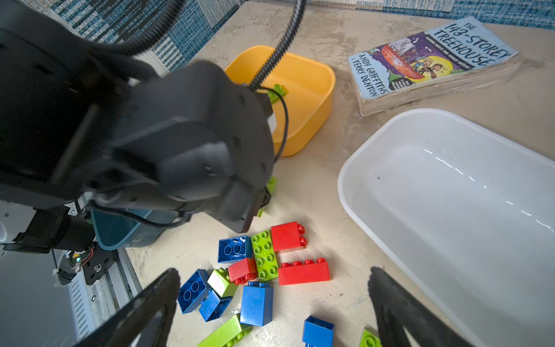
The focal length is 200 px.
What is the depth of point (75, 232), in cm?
39.1
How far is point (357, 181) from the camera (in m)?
0.276
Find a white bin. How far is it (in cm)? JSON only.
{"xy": [435, 195], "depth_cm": 25.6}
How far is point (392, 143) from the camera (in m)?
0.277
